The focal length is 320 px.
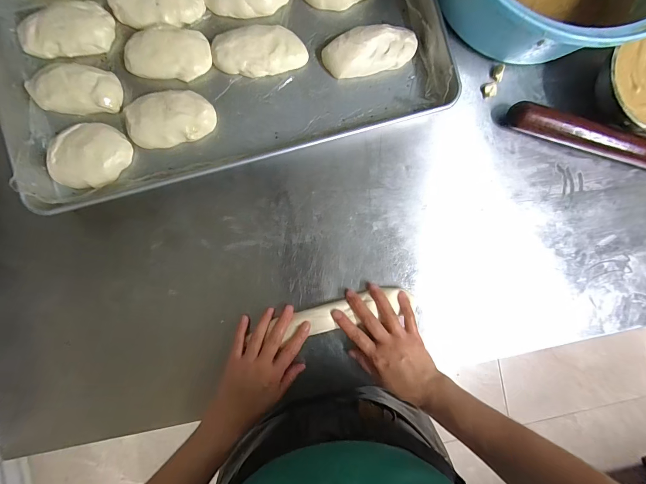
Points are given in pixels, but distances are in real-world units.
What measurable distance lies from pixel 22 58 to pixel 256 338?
50.6 centimetres

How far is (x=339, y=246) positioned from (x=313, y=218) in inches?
2.22

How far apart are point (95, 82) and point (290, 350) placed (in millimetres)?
450

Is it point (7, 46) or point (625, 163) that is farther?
point (625, 163)

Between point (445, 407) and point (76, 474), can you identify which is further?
point (76, 474)

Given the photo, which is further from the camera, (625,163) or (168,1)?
(625,163)

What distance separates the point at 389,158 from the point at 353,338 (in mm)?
273

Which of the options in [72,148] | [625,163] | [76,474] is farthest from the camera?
[76,474]

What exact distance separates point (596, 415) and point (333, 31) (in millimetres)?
1877

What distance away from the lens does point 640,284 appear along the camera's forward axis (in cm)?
51.3

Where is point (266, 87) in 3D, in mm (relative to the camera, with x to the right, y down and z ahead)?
(-83, -230, 472)

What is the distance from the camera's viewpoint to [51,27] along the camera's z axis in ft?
1.384

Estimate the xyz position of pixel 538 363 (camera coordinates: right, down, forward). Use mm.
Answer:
(972, 549, 1437)

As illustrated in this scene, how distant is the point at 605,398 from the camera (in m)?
1.426

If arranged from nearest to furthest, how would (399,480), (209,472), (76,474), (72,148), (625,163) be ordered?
(399,480) < (209,472) < (72,148) < (625,163) < (76,474)

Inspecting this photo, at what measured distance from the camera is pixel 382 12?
48.2cm

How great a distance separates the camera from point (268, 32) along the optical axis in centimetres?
44.9

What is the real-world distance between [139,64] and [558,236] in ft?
2.235

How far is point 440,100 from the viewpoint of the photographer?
0.456 metres

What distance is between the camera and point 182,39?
0.436 m

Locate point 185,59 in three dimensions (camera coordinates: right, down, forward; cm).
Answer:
(-19.2, -25.5, 44.3)

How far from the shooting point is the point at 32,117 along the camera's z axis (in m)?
0.431

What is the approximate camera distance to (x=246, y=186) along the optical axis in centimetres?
47.0
